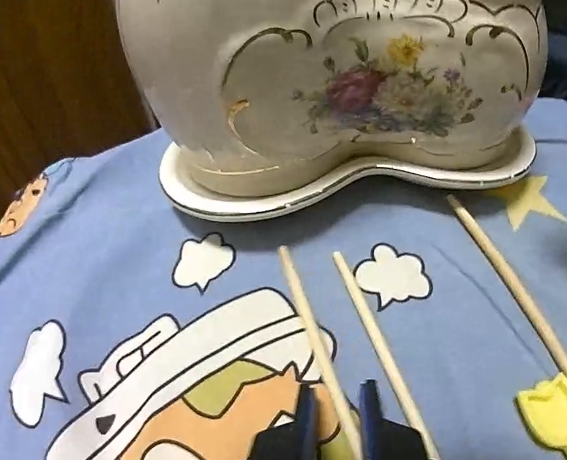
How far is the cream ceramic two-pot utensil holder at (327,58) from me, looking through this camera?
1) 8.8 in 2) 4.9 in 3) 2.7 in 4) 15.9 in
2) 4.9 in
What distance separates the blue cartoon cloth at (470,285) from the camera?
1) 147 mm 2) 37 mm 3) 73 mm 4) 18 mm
1) 147 mm
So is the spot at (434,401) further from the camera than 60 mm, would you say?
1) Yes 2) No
1) Yes
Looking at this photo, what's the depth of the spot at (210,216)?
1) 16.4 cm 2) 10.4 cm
1) 16.4 cm
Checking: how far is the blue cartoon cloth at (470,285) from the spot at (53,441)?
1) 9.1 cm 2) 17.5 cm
2) 17.5 cm
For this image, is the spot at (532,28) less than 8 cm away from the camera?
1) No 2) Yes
1) No
